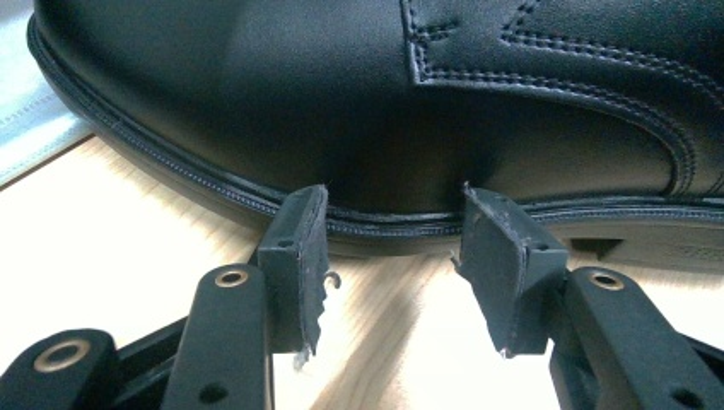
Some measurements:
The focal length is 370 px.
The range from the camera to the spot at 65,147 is 14 cm.
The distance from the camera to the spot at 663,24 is 8 cm.
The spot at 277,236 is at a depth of 8 cm.
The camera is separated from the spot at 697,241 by 11 cm.
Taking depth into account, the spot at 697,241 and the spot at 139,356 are 15 cm apart.
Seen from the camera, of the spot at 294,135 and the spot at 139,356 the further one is the spot at 294,135.
